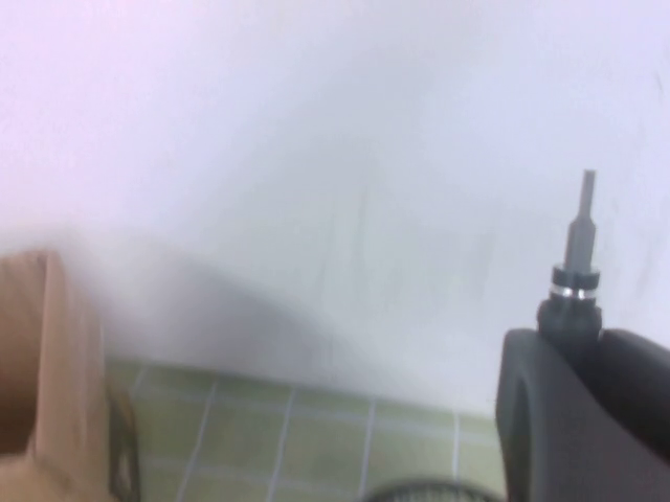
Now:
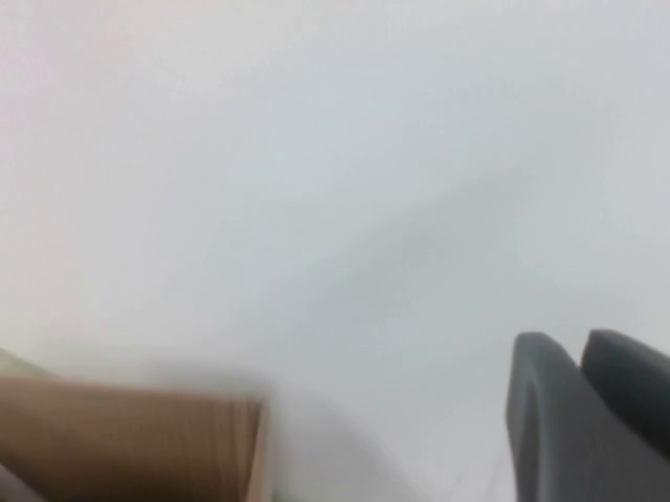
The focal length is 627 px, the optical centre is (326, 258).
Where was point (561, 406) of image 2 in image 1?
on the gripper
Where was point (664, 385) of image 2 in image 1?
on the gripper
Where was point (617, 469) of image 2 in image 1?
on the gripper
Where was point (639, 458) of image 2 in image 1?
on the gripper
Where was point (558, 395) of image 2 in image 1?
on the gripper
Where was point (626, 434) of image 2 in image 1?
on the gripper
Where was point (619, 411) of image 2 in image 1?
on the gripper
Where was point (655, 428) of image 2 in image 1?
on the gripper
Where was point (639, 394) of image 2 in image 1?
on the gripper
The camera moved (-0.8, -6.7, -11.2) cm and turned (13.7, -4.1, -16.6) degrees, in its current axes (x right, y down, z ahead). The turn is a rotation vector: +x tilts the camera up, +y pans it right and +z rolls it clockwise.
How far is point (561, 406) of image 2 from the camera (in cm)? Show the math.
In image 1: it moves with the camera, so can't triangulate
Depth by eye ≈ 9.1 cm
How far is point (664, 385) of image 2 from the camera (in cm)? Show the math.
In image 1: it moves with the camera, so can't triangulate
Depth by eye ≈ 9.2 cm
